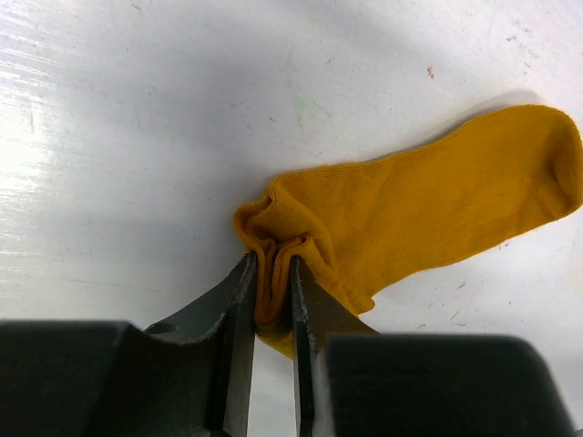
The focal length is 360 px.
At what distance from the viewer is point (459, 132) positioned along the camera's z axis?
0.568 ft

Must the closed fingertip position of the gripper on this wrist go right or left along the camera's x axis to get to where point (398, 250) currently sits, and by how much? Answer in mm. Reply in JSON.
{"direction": "right", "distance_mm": 64}

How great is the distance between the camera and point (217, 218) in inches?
5.71

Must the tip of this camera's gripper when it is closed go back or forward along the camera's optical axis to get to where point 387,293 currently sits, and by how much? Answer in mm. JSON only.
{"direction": "forward", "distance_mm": 62}

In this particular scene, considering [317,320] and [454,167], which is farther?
[454,167]

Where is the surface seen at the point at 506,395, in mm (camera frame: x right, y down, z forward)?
(19, 15, 30)

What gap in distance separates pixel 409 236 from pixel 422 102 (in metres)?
0.069

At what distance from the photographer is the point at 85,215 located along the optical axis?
4.87 inches

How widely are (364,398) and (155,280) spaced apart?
0.131m

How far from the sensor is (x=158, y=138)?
0.404ft

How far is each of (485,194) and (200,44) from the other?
16.4 centimetres

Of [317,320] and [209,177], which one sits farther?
[209,177]

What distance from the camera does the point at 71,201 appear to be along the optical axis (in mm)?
120

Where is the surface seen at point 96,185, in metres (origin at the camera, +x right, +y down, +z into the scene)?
(-0.066, -0.012, 0.121)

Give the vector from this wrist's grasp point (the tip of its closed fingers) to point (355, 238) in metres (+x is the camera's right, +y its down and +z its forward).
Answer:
(0.038, -0.009, 0.028)

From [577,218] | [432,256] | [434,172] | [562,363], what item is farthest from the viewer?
[562,363]

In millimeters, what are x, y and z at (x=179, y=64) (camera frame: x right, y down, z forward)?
(-36, -51, 116)

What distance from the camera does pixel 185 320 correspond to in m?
0.080

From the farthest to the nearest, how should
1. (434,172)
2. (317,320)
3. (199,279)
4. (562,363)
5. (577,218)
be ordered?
(562,363) → (577,218) → (434,172) → (199,279) → (317,320)

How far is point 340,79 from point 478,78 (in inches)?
3.03

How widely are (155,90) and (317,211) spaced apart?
0.082 m

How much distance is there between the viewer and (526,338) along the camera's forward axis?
1.056 feet

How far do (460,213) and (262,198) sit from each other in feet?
0.380

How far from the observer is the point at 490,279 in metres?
0.252

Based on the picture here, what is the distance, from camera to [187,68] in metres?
0.117

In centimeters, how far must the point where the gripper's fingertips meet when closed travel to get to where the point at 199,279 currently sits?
3.5

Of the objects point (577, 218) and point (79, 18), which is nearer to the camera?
point (79, 18)
